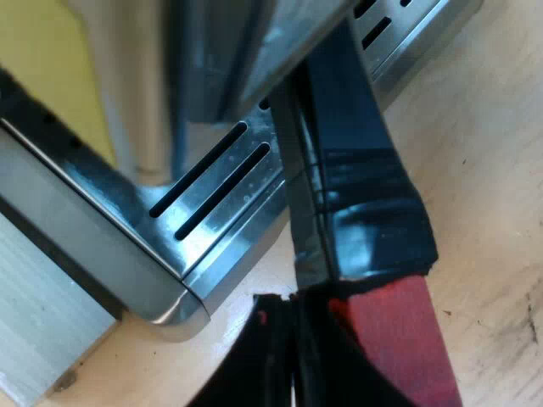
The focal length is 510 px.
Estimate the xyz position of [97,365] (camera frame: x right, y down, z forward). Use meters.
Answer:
(-0.092, 0.076, 0.265)

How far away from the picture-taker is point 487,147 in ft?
1.182

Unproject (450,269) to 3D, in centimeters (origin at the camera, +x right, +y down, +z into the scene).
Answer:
(11.0, 3.4, 33.1)

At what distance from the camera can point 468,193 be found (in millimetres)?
348

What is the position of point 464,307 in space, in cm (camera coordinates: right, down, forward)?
(11.8, 5.8, 32.8)

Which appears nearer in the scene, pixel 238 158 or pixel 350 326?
pixel 350 326

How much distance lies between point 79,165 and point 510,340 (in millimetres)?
276

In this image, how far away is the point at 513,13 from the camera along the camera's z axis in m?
0.396

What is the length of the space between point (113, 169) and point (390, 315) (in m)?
0.160

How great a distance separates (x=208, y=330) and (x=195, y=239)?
69 mm

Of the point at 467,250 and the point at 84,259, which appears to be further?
the point at 467,250

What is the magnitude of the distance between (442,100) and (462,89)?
2.0cm

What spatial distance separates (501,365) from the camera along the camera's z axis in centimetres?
32.6

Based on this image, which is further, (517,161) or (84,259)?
(517,161)

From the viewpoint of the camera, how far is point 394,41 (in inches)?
11.37

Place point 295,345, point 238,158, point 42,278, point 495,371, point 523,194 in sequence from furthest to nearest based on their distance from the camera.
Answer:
point 523,194
point 495,371
point 238,158
point 42,278
point 295,345

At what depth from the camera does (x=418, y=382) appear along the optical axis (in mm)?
119

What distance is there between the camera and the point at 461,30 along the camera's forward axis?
0.379m

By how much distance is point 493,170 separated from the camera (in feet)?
1.172

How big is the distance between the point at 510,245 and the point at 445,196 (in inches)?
2.18

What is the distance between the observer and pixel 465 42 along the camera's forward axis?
377 millimetres

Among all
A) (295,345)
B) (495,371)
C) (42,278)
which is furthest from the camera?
(495,371)

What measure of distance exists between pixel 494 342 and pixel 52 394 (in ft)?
0.847
